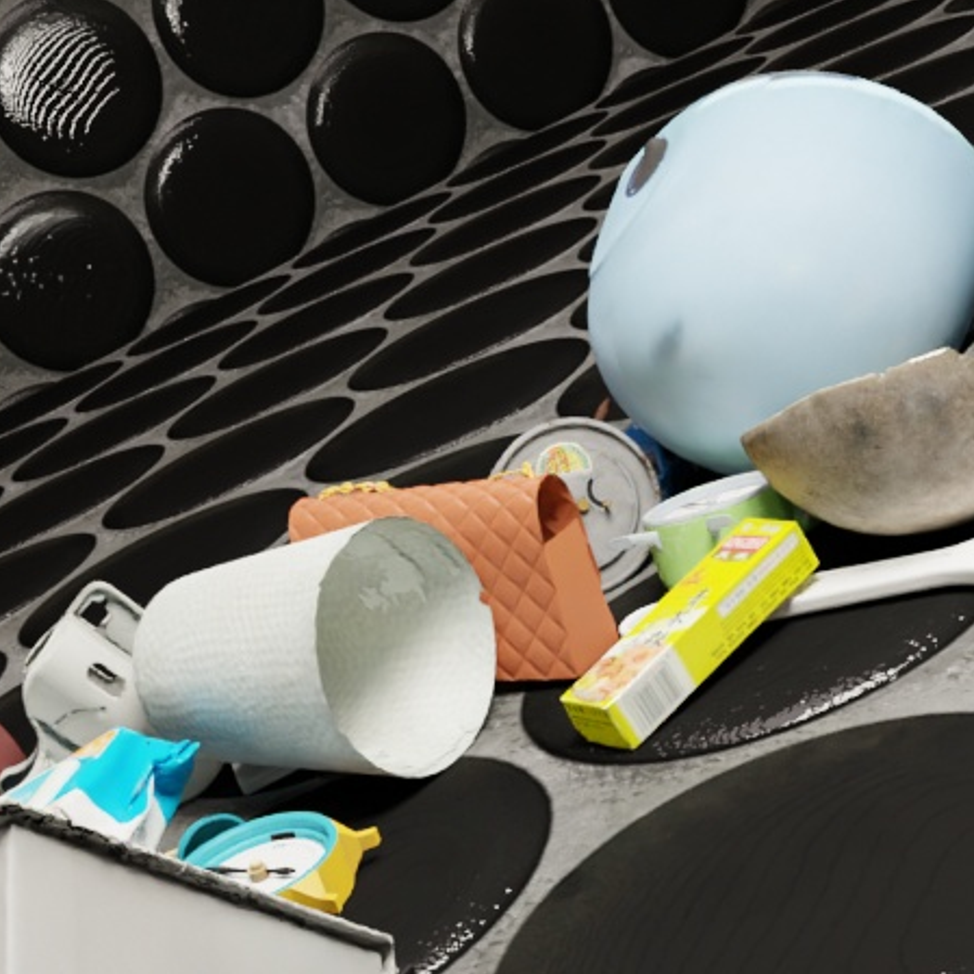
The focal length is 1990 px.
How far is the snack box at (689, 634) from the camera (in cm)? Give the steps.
Opposite edges: (580, 735), (797, 524)
Real size ≈ 15.0 cm
Size in pixels = √((797 − 580)² + (735 − 524)²) = 303 px
Distance = focal length × real size / size in pixels = 1990 × 15.0 / 303 = 98.5 cm
